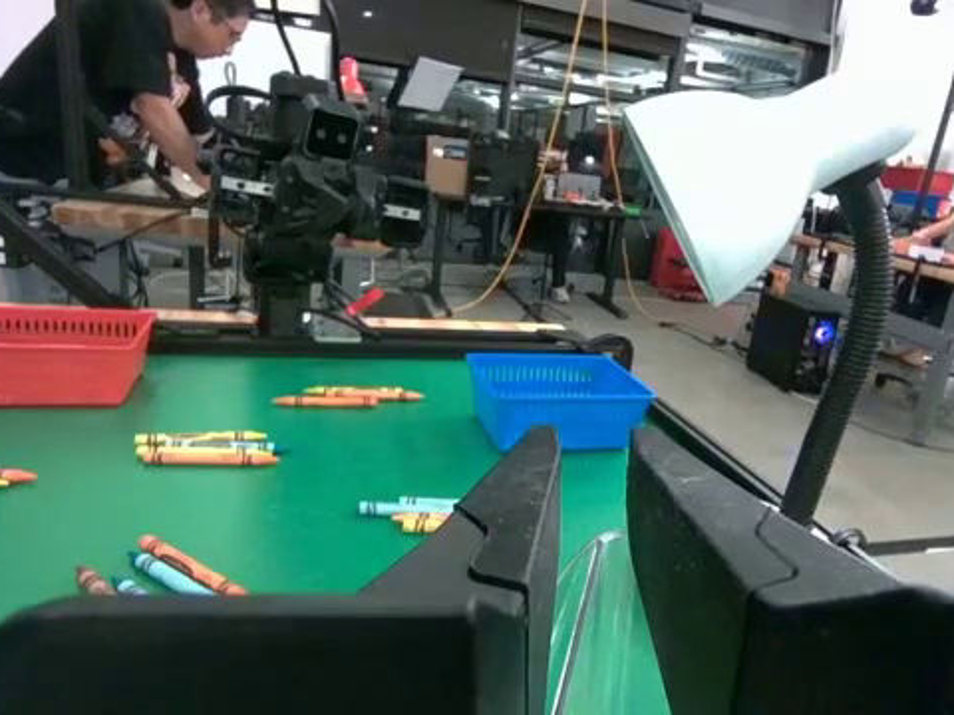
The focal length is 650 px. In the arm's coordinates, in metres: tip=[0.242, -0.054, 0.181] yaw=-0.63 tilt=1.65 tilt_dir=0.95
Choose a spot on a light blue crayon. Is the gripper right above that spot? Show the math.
Light blue crayon: pixel (163, 574)
Going straight down, the gripper lands: below the picture
Offset right in the picture ≈ -0.189 m
Offset up in the picture ≈ 0.198 m
Picture right, in the arm's axes = (cos(yaw), sin(yaw)) = (cos(-0.63), sin(-0.63)) = (0.808, -0.589)
Picture up, in the arm's axes = (-sin(yaw), cos(yaw)) = (0.589, 0.808)
Move = offset right · picture right + offset up · picture up = -0.189 · (0.808, -0.589) + 0.198 · (0.589, 0.808) = (-0.036, 0.271) m
Target = tip + move = (0.242, -0.054) + (-0.036, 0.271) = (0.206, 0.217) m
Length of the move = √((-0.036)² + 0.271²) = 0.273 m
Lined up (within 0.02 m)? 0.273 ≥ 0.02, so no
